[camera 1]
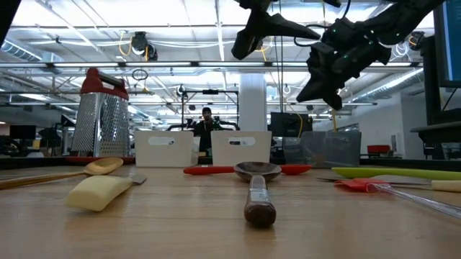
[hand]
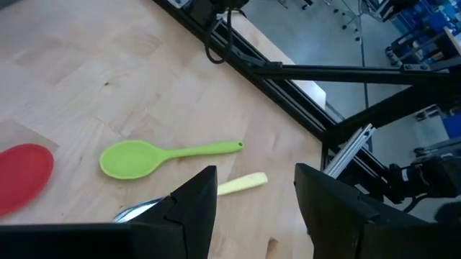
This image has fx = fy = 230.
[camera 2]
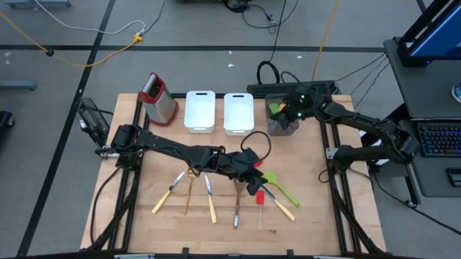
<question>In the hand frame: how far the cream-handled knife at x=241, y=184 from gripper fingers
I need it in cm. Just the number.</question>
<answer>22.4</answer>
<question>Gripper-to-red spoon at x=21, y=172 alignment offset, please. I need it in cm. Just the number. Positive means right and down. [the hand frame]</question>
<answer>-19.0, 4.5</answer>
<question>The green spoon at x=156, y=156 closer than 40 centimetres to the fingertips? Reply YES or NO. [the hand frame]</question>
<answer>YES.</answer>
